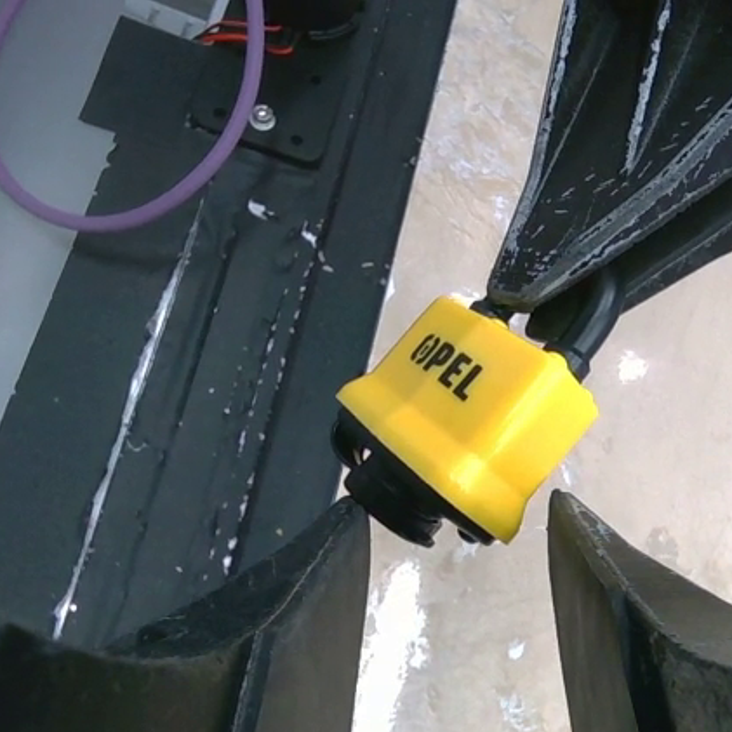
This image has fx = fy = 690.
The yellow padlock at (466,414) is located 0.027 meters from the end effector's fingertips.
